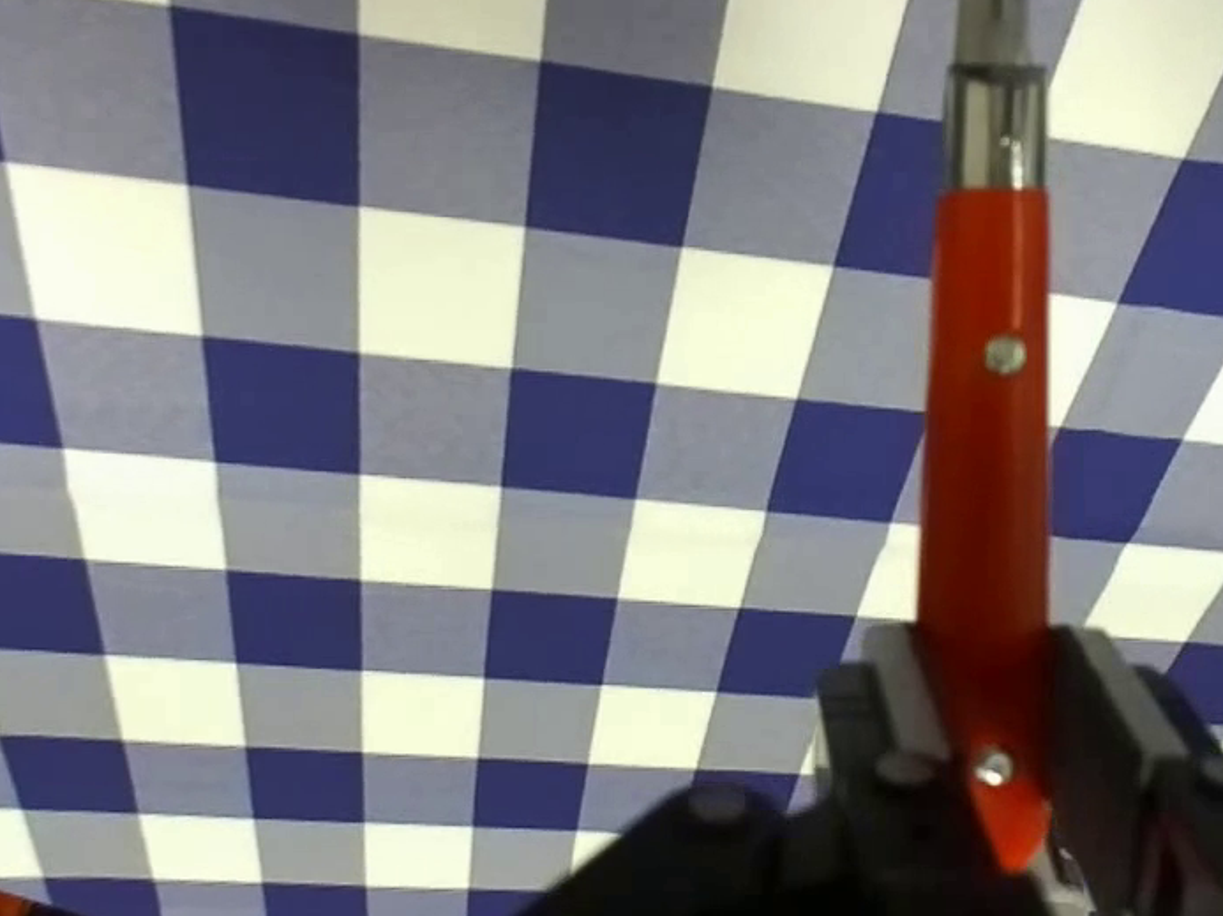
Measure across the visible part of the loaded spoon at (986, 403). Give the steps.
Real span: about 1.5 cm
Edge pixels: (927, 403), (1049, 403)
Span in the image = 1049 - 927 = 122 px
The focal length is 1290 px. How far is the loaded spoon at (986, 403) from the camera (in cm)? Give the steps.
Distance from the camera = focal length * real span / span in the image = 1290 * 1.5 / 122 = 15.9 cm
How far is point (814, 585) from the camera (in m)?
0.421
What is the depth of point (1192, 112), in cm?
31.7
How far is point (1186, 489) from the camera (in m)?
0.406
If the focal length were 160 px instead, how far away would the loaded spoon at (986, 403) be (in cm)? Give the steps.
Distance from the camera = focal length * real span / span in the image = 160 * 1.5 / 122 = 2.0 cm
